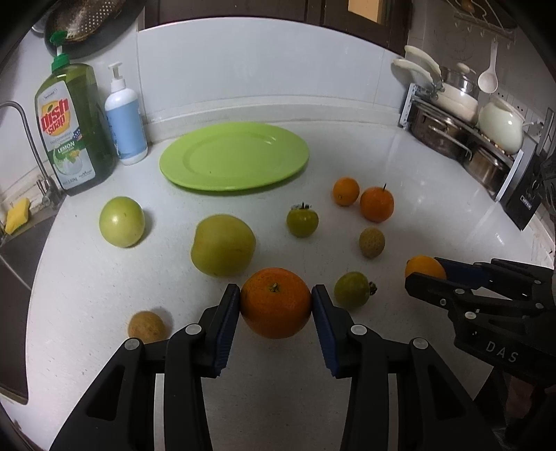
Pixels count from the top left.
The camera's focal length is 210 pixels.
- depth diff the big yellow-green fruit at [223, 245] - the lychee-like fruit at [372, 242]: -1.5 in.
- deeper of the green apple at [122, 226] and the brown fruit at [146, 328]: The green apple.
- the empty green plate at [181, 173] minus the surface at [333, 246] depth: 1.8 in.
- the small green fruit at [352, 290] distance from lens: 5.7 in.
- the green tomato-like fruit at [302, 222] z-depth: 7.5 in.
